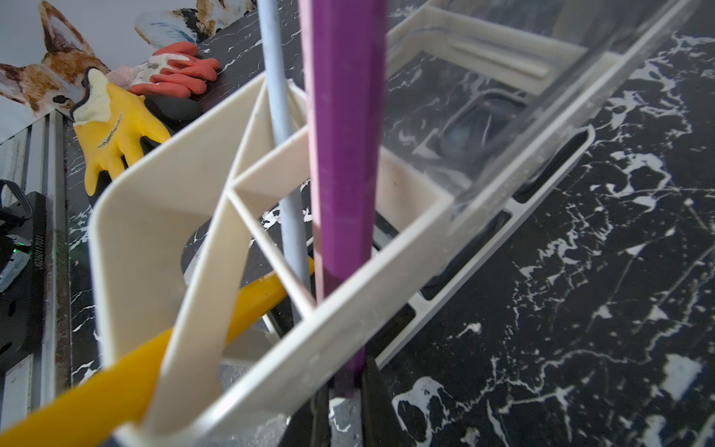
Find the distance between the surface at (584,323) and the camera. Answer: 12.7 centimeters
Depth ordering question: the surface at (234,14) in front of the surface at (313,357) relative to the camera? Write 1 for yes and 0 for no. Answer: 0
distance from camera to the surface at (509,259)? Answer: 14.9 centimeters
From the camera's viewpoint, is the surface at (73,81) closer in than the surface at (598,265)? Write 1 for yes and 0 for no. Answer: 0
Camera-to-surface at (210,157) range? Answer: 8.5 centimeters
